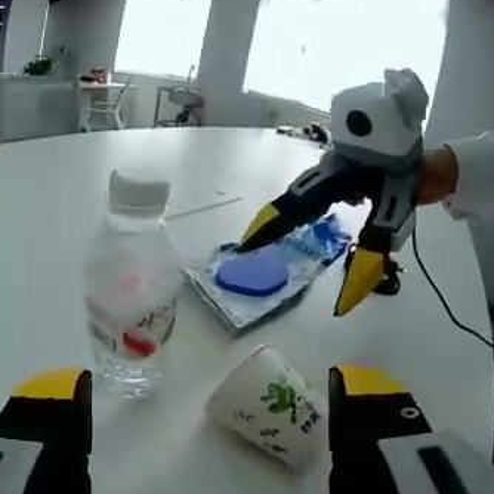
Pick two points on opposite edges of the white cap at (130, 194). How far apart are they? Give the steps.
Physical size ~ 2.9 cm
Edge pixels: (110, 190), (166, 202)
Apparent size = sqrt((166 - 110)**2 + (202 - 190)**2) = 57 px
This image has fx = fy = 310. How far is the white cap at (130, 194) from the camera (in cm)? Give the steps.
Distance from the camera = focal length * physical size / apparent size = 310 * 2.9 / 57 = 15.8 cm
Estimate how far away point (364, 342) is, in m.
0.320
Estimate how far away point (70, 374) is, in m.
0.100
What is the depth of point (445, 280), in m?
0.489
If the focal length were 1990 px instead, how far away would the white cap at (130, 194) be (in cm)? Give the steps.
Distance from the camera = focal length * physical size / apparent size = 1990 * 2.9 / 57 = 101.2 cm
